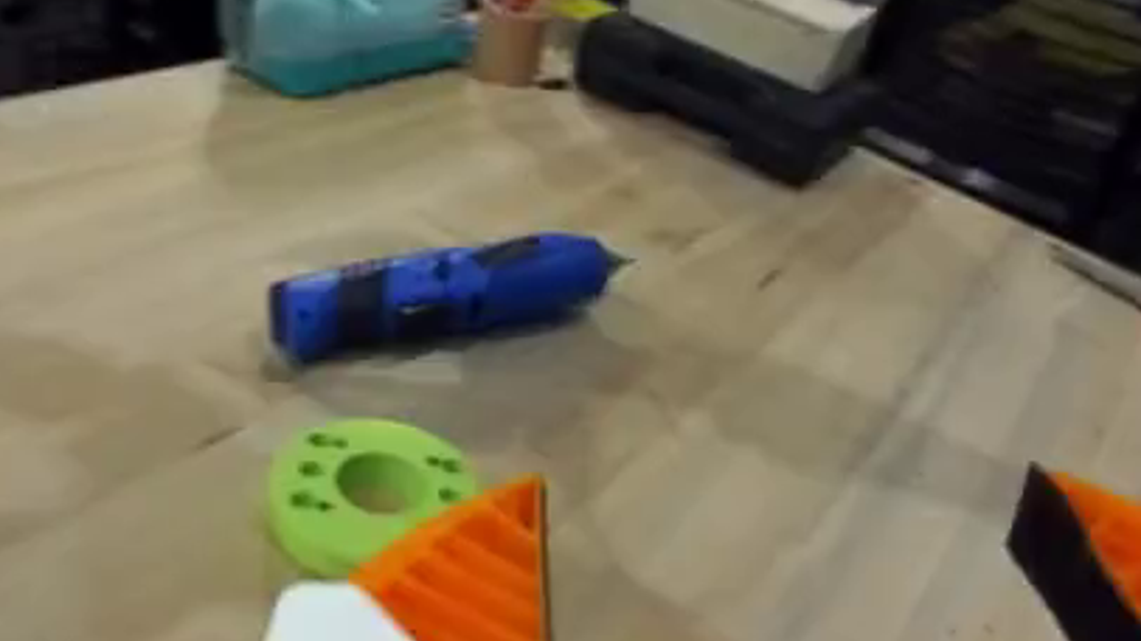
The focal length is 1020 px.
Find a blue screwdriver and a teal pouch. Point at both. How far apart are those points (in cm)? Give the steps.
Blue screwdriver: at (422, 296), depth ≈ 52.1 cm
Teal pouch: at (341, 1), depth ≈ 74.9 cm
Gap across the image ≈ 26.4 cm
Depth gap = 74.9 − 52.1 = 22.8 cm
Straight-line distance = √(gap across the image² + depth gap²) = √(26.4² + 22.8²) = 34.9 cm
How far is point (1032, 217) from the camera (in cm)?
177.1
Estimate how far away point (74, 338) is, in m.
0.481
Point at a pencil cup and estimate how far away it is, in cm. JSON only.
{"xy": [510, 32], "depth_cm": 84.8}
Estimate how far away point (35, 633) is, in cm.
35.6
